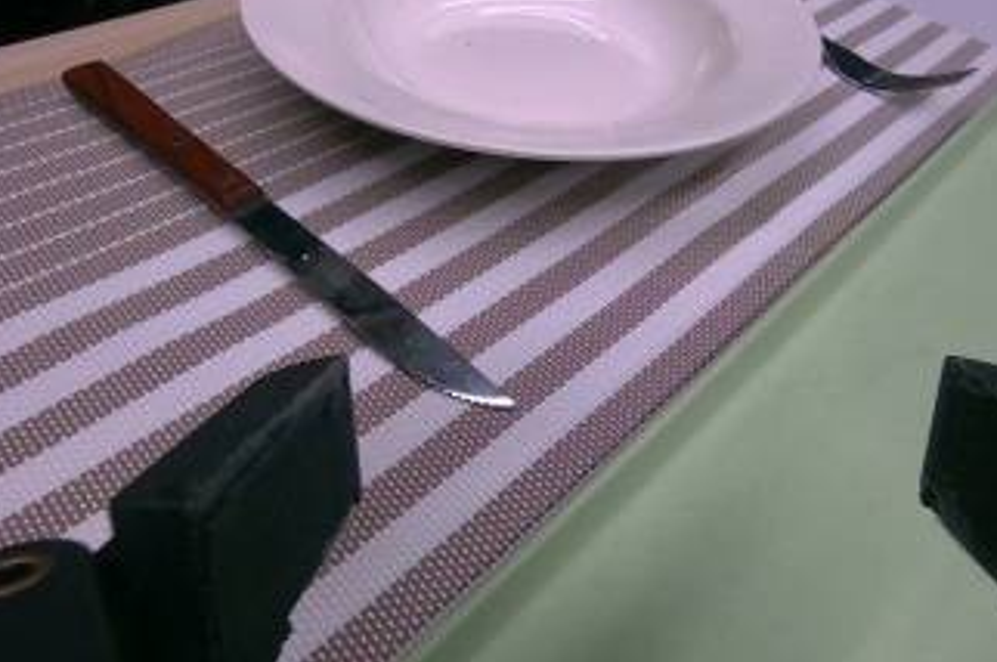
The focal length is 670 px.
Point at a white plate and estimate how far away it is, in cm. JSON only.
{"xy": [565, 66], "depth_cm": 27.1}
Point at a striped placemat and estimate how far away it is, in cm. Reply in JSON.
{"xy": [589, 270], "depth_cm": 20.8}
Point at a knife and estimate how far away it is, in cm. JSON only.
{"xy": [379, 320], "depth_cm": 18.4}
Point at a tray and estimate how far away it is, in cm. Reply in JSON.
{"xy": [744, 583], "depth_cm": 14.6}
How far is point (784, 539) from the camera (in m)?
0.154
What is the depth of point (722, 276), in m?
0.212
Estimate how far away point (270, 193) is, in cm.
21.6
